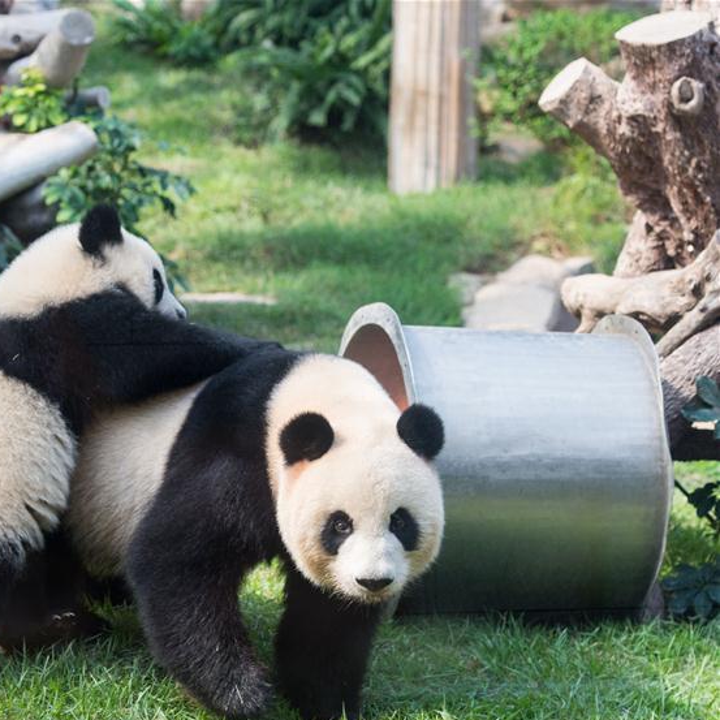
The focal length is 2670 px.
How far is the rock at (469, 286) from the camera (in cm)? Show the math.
Opposite edges: (447, 279), (490, 279)
Actual size: about 32.3 cm
Apparent size = 490 - 447 = 43 px
Depth = focal length * actual size / apparent size = 2670 * 32.3 / 43 = 2005.6 cm
